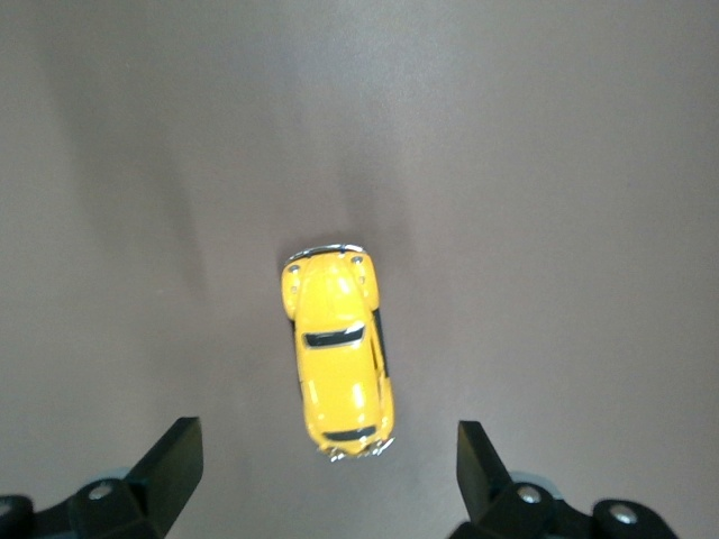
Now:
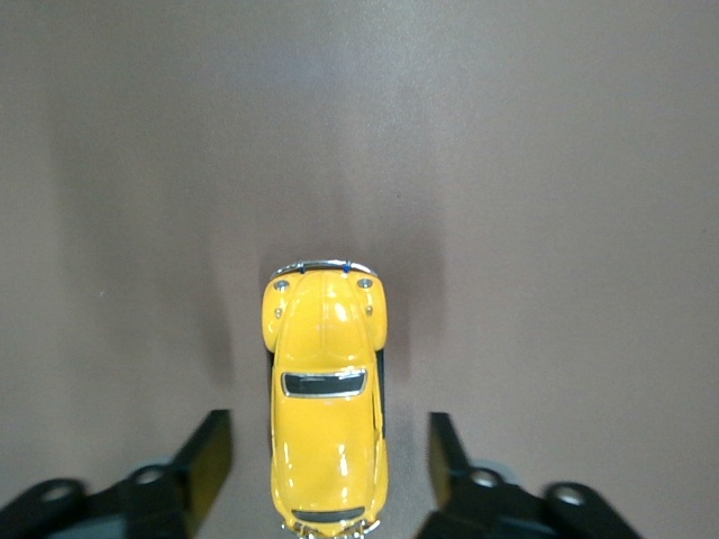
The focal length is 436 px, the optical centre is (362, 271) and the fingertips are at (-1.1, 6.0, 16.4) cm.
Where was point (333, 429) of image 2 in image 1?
[345, 370]
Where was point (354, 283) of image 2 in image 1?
[349, 260]
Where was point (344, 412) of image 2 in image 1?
[351, 357]
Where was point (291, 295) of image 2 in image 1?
[302, 276]
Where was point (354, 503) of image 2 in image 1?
[368, 424]
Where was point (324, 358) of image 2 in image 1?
[332, 320]
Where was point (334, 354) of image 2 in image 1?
[339, 316]
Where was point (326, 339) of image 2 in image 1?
[332, 306]
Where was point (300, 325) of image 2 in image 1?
[312, 297]
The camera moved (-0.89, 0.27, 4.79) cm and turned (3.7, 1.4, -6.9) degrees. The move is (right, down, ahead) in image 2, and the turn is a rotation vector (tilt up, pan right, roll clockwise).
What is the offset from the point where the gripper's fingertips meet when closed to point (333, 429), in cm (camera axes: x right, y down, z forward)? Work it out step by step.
Same point in image 1: (345, 370)
Lens distortion: small
Corrected for the turn = (345, 370) rotated by (-3.7, -1.4, 6.9) degrees = (320, 397)
Shift in y = 397 - 429 = -32 px
Pixels from centre = 397 - 271 = 126 px
Depth = (focal length * move down - pixels from centre * move ahead) / shift = (436 * 0.27 - 126 * 4.79) / (-32) = (117.72 - 603.54) / (-32) = -485.82 / (-32) = 15.2 cm
Right of the camera = (x - centre x) * depth / focal length = (333 - 362) * 15.2 / 436 = -1.0 cm
Down from the camera = (y - centre y) * depth / focal length = (429 - 271) * 15.2 / 436 = 5.5 cm
From the fingertips = (right, down, depth) - fingertips = (-1.0, 5.5, 15.2) - (-1.1, 6.0, 16.4) = (0.1, -0.5, -1.2) cm
Between the fingers? yes
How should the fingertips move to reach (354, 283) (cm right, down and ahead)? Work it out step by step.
Same point in image 1: (349, 260)
Lens distortion: small
Corrected for the turn = (349, 260) rotated by (-3.7, -1.4, 6.9) degrees = (338, 286)
Shift in x = 338 - 354 = -16 px
Pixels from centre = 338 - 362 = -24 px
Depth = (focal length * move right - pixels from centre * move ahead) / shift = (436 * (-0.89) - (-24) * 4.79) / (-16) = (-388.04 - (-114.96)) / (-16) = -273.08 / (-16) = 17.1 cm
Right of the camera = (x - centre x) * depth / focal length = (354 - 362) * 17.1 / 436 = -0.3 cm
Down from the camera = (y - centre y) * depth / focal length = (283 - 271) * 17.1 / 436 = 0.5 cm
From the fingertips = (right, down, depth) - fingertips = (-0.3, 0.5, 17.1) - (-1.1, 6.0, 16.4) = (0.8, -5.5, 0.7) cm
Between the fingers? no
